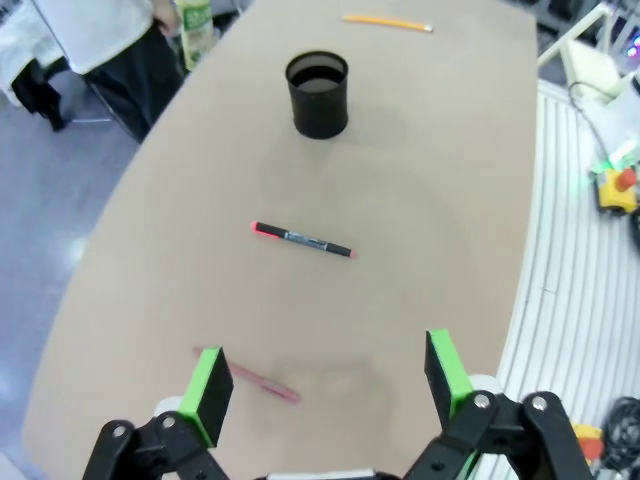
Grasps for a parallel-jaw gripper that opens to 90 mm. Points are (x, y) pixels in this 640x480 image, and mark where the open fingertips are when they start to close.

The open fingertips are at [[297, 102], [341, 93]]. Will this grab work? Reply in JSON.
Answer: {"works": false, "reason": "too_narrow"}

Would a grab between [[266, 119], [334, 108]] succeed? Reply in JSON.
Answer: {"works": false, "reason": "finger_hits_object"}

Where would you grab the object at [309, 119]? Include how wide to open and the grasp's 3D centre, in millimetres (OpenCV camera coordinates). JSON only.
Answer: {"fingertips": [[286, 106], [352, 96]], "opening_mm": 89, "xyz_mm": [-2, -193, 455]}

